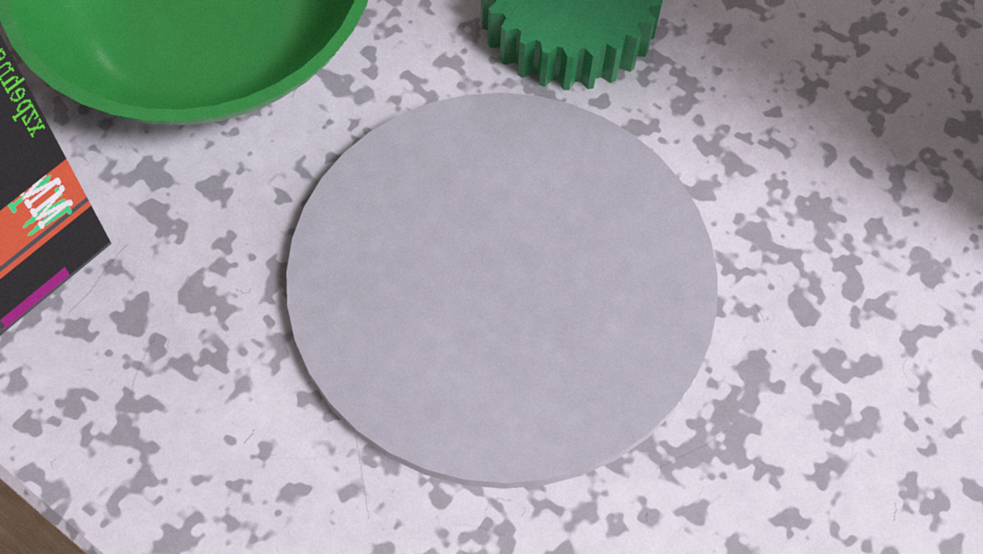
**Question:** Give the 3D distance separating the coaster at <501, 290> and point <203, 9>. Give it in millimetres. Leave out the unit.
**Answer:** 102

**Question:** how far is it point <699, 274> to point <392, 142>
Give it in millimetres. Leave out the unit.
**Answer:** 75

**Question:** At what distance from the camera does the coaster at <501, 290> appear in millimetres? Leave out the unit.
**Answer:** 274

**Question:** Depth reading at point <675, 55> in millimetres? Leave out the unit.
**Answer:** 307

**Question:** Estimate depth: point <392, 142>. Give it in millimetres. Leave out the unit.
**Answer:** 290

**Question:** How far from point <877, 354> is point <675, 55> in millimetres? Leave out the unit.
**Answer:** 87

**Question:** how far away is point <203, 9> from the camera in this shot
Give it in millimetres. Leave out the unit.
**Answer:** 305

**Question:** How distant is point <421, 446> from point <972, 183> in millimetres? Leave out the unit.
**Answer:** 142

